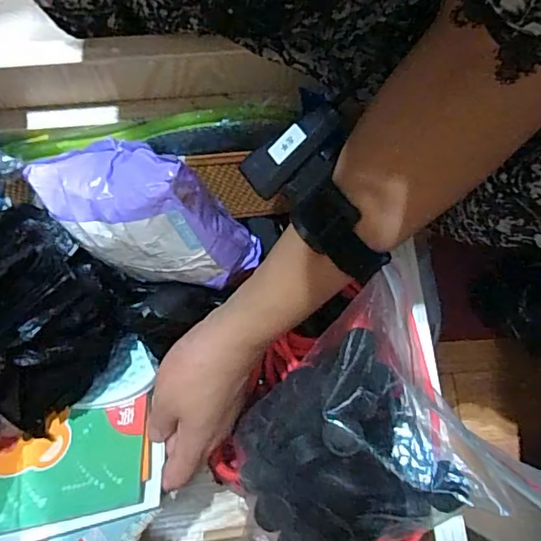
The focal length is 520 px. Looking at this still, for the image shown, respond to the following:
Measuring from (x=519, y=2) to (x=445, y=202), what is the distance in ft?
0.36

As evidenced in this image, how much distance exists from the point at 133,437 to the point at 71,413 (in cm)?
6.5

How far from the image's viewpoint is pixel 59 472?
398 millimetres

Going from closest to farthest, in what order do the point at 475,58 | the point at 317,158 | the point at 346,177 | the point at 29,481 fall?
the point at 475,58, the point at 346,177, the point at 317,158, the point at 29,481

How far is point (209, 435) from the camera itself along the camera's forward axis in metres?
0.35

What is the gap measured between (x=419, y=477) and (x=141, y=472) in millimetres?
197

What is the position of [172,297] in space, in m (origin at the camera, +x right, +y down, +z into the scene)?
(-0.073, 0.020, 0.391)

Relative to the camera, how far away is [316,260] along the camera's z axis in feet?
0.98

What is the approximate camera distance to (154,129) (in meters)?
0.39

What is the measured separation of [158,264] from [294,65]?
0.538 ft

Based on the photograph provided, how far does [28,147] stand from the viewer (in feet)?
1.27

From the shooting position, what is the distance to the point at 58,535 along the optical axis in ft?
1.30

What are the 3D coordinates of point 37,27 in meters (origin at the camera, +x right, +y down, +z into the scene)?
(-0.315, -0.328, 0.697)

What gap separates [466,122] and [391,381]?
5.73 inches

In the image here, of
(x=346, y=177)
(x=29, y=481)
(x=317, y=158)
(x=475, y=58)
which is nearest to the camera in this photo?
(x=475, y=58)

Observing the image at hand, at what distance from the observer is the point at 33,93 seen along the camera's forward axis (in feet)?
1.22

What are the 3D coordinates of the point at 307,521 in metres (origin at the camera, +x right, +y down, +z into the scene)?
(0.022, 0.150, 0.321)

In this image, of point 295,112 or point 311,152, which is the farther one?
point 295,112

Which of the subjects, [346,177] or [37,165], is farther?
[37,165]

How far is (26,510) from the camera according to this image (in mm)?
387

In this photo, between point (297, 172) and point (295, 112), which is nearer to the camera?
point (297, 172)

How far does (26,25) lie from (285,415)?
64.3 centimetres

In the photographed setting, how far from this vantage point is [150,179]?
0.33 meters
